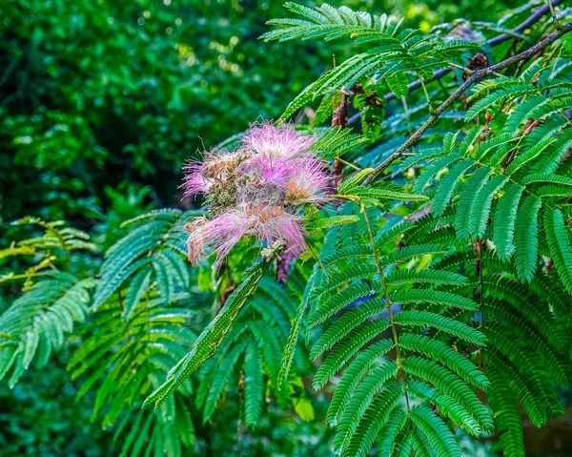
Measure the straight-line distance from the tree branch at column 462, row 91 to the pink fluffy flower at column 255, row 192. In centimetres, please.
21.0 centimetres.
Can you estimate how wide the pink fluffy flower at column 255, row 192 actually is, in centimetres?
13.0 centimetres.
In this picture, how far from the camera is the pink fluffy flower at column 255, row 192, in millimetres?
692 millimetres.
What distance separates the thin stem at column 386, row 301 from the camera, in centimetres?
69.9 centimetres.
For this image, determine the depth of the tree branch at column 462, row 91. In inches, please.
29.9 inches.
